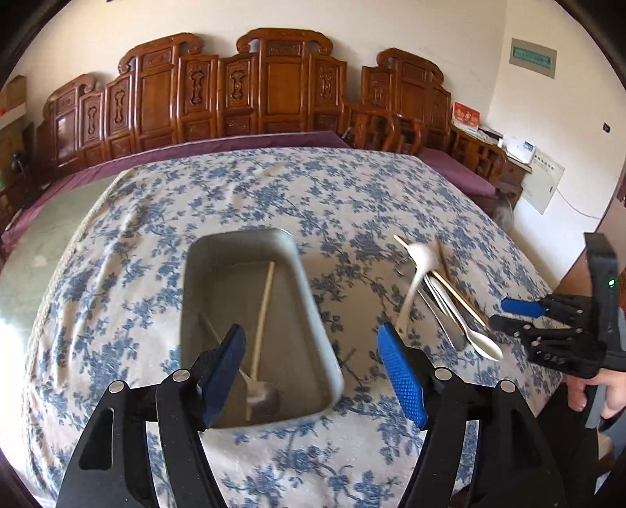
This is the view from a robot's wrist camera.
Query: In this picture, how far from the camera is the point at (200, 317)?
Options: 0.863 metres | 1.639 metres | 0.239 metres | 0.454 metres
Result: 0.239 metres
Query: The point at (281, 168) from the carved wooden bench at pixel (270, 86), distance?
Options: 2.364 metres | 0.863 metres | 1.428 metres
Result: 0.863 metres
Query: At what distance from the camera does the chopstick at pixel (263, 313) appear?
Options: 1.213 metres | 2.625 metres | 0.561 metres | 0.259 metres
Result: 0.259 metres
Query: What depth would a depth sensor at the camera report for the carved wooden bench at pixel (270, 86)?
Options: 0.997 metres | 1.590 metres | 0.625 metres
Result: 0.997 metres
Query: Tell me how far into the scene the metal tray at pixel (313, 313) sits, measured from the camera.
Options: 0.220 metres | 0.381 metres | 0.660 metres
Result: 0.220 metres
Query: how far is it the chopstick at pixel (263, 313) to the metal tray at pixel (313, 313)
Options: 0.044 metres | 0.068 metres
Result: 0.068 metres
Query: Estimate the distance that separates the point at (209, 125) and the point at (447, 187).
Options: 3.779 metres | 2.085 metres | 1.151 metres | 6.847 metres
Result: 1.151 metres
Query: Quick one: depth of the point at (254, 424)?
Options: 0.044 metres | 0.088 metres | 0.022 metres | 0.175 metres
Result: 0.175 metres
